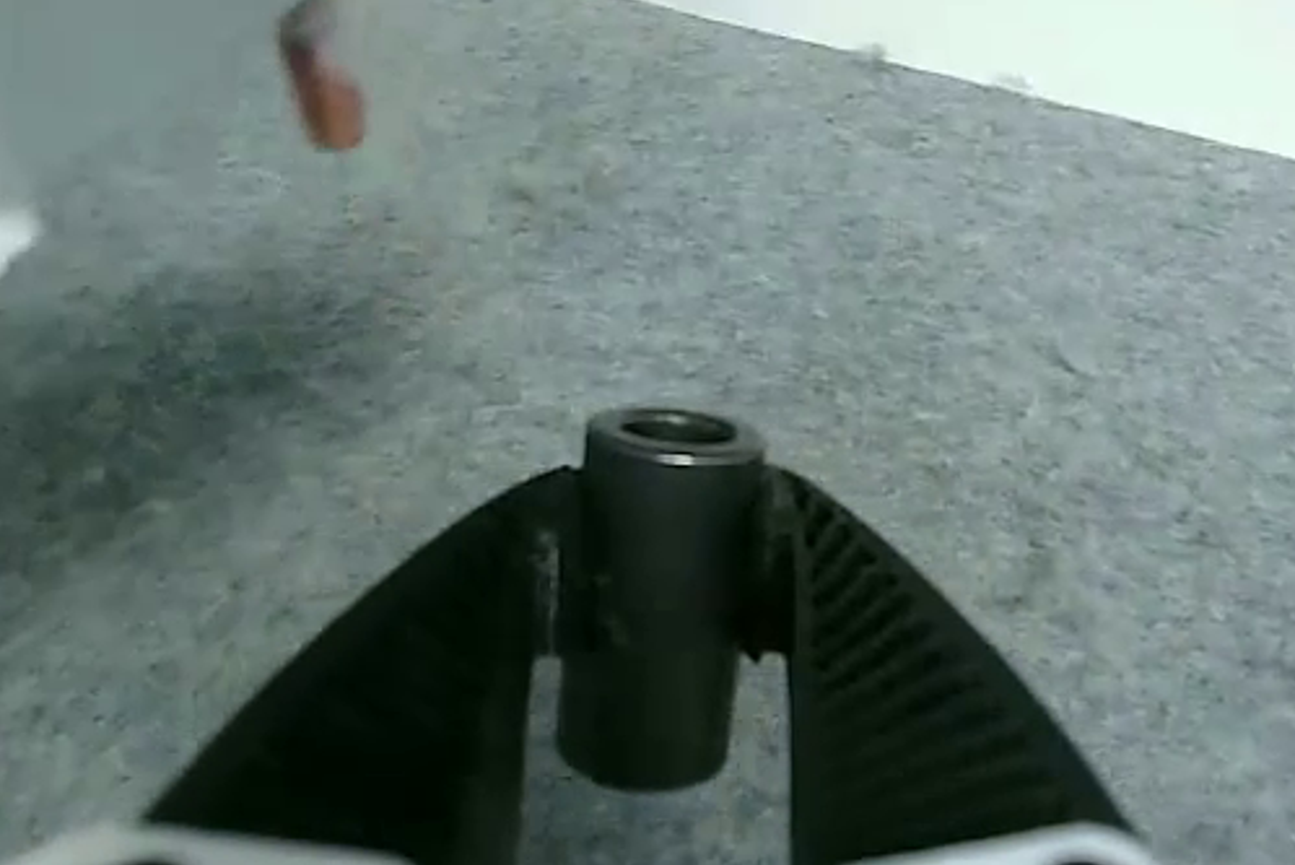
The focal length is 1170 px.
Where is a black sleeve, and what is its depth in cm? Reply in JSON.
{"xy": [657, 593], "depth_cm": 12.0}
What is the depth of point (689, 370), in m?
0.326
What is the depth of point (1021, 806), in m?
0.082
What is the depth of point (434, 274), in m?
0.365
